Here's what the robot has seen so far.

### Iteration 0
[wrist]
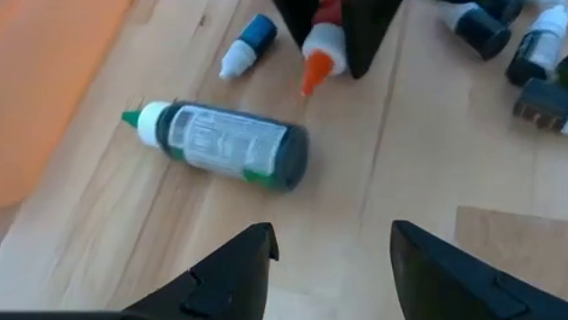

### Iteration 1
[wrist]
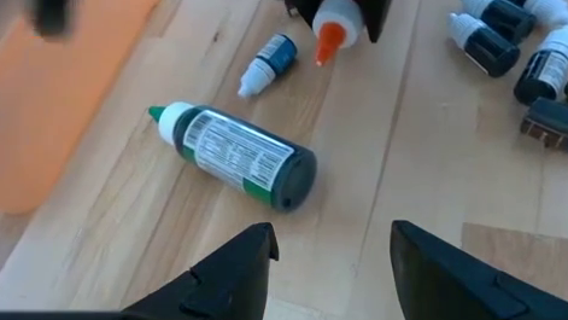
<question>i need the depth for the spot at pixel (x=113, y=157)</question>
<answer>~26.9 centimeters</answer>
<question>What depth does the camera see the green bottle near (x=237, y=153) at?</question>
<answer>~19.7 centimeters</answer>
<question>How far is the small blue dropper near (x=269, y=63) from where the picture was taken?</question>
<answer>~25.1 centimeters</answer>
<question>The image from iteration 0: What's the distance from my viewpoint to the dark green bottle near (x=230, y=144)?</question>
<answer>~19.3 centimeters</answer>
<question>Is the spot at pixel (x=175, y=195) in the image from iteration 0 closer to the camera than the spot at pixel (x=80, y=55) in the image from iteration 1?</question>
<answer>Yes</answer>
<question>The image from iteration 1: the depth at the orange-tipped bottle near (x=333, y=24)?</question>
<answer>~21.9 centimeters</answer>
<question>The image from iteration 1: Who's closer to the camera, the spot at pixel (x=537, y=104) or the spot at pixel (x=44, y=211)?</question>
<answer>The spot at pixel (x=537, y=104)</answer>
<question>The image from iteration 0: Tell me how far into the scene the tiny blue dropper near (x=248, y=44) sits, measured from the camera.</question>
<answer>~24.8 centimeters</answer>
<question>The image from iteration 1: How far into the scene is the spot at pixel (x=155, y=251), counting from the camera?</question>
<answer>~22.0 centimeters</answer>
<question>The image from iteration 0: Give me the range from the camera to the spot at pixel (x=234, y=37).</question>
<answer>~28.0 centimeters</answer>
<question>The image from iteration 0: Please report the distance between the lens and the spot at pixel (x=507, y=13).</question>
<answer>~21.0 centimeters</answer>
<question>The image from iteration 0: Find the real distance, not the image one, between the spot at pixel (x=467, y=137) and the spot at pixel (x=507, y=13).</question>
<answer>~7.6 centimeters</answer>
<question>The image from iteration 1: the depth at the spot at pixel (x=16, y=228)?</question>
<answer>~26.2 centimeters</answer>
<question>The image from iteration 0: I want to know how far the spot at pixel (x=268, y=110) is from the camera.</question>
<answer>~23.9 centimeters</answer>
